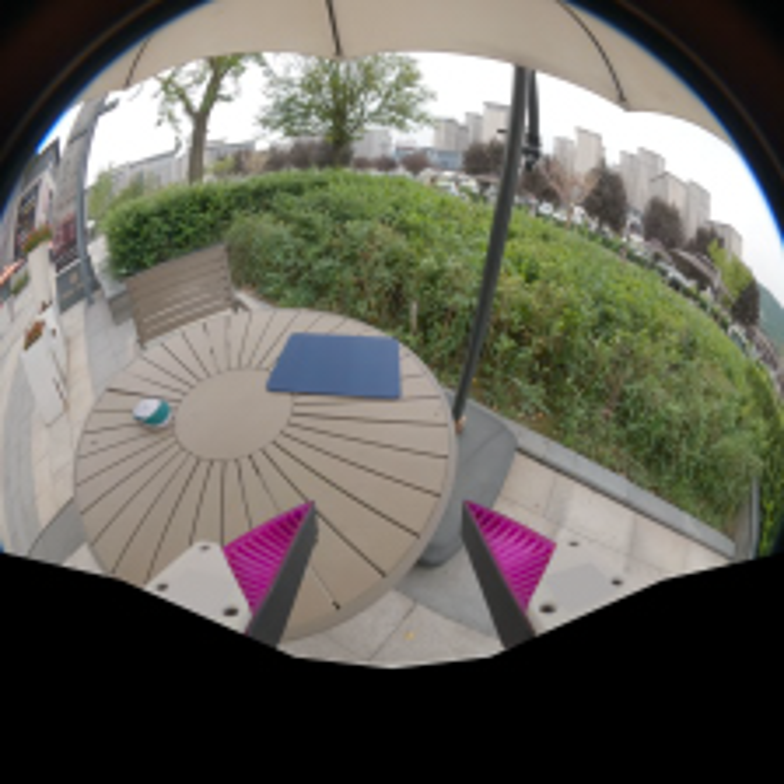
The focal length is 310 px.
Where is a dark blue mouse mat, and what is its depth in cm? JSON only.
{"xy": [337, 365], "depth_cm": 60.2}
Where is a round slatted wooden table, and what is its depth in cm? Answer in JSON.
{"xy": [246, 456], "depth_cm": 41.8}
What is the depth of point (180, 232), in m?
2.356
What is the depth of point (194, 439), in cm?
42.3
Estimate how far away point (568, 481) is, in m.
1.323
